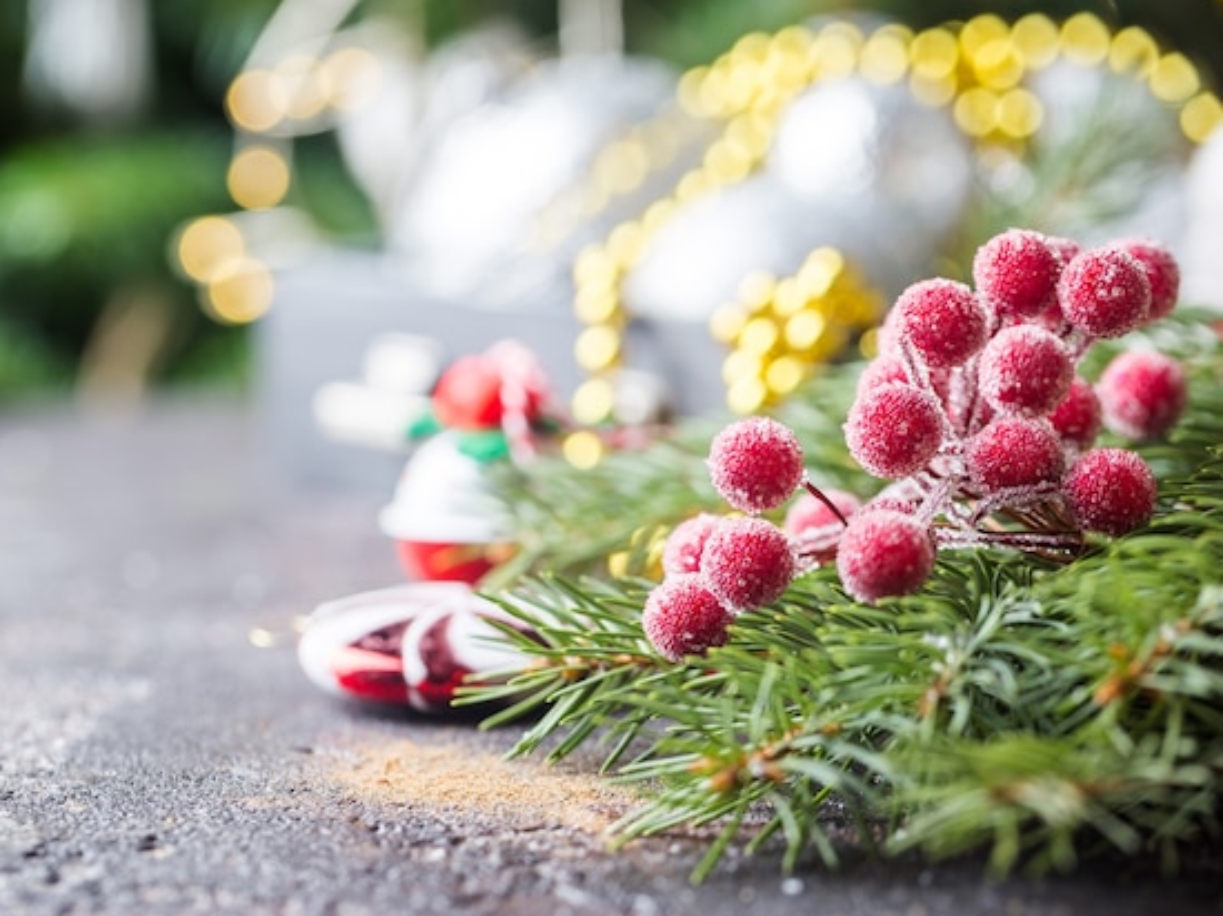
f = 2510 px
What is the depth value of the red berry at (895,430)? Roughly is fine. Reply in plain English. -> 12 in.
